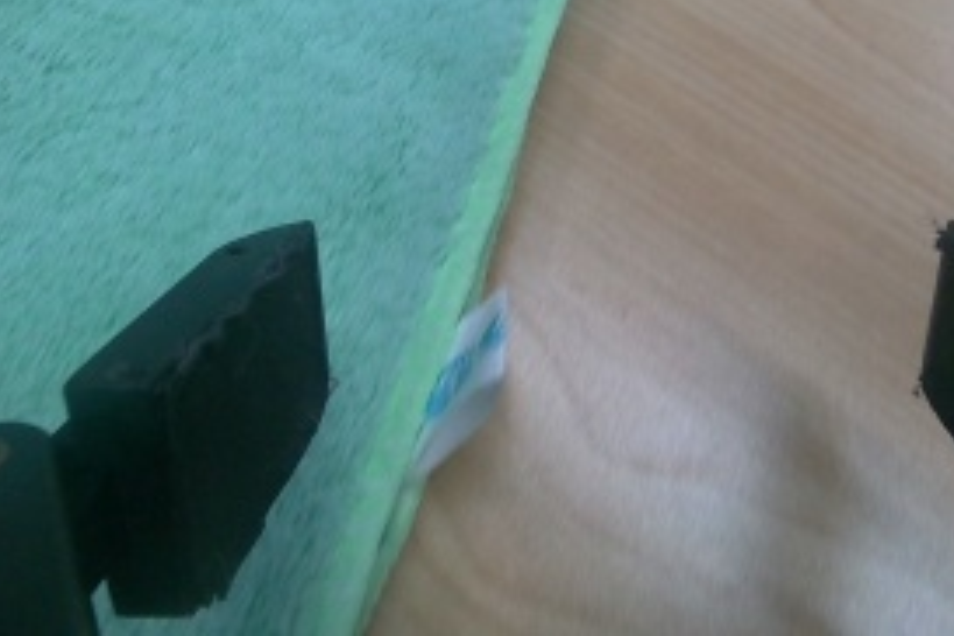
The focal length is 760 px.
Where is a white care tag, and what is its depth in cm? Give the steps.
Position in the image: (463, 382)
Opposite edges: (429, 476), (506, 296)
Span in the image = sqrt((506 - 429)^2 + (476 - 296)^2) = 196 px
True span: about 3.2 cm
Distance = focal length * true span / span in the image = 760 * 3.2 / 196 = 12.4 cm
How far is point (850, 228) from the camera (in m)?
0.141
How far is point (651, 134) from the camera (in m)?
0.151
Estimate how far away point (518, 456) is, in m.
0.120
